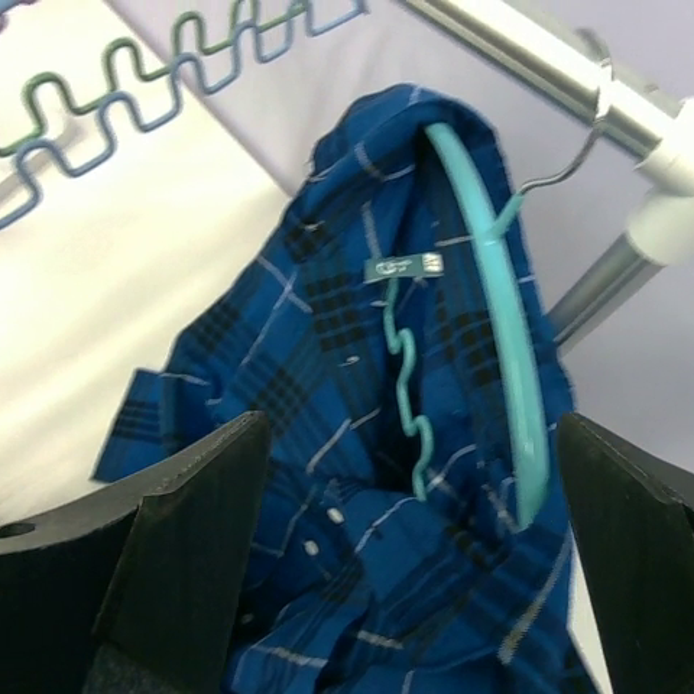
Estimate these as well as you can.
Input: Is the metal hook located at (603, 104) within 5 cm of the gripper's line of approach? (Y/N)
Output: N
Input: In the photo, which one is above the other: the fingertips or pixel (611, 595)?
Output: the fingertips
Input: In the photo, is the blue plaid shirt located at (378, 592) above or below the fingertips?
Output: below
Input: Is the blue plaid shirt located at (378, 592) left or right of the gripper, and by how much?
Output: left by 0.014 m
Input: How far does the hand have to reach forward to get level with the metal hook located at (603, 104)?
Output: 0.082 m
